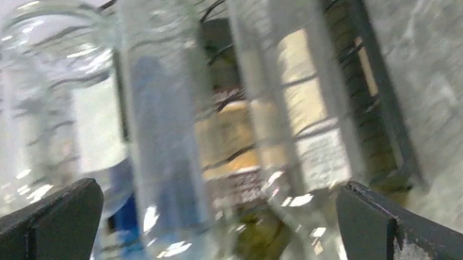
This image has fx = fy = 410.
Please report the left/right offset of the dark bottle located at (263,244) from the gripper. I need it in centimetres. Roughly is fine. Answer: 3 cm to the right
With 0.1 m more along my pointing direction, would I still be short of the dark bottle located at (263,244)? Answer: No
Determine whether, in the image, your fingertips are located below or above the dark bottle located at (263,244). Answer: Above
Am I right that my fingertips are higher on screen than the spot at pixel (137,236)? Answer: Yes
